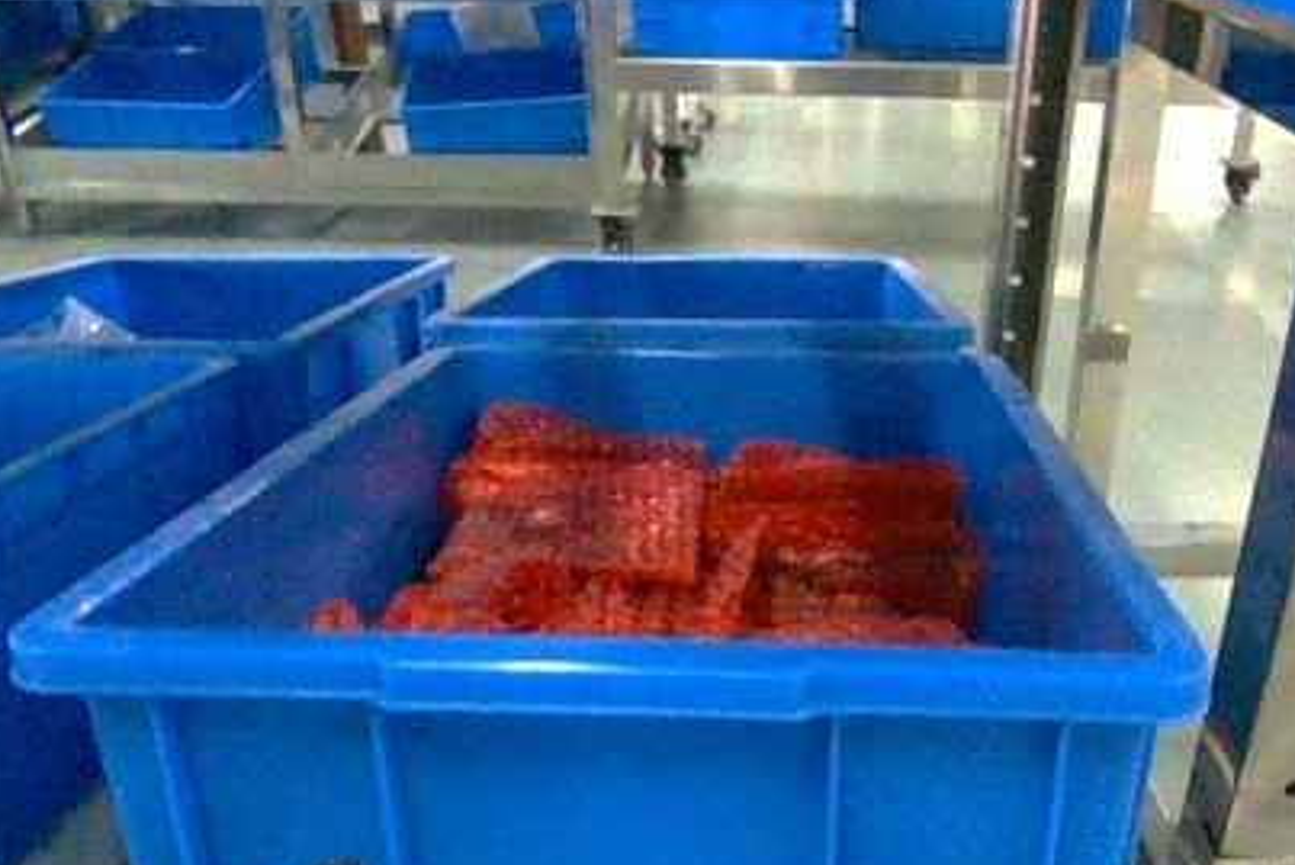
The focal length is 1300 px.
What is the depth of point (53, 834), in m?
0.574
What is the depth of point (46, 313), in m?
1.120
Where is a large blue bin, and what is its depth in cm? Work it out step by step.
Location: (663, 863)
Edges: (90, 710), (1157, 726)
Apparent size = √((1157 − 90)² + (726 − 710)²) = 1067 px
Real size ≈ 31.2 cm
Distance = focal length × real size / apparent size = 1300 × 31.2 / 1067 = 38.0 cm
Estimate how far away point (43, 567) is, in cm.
56.8
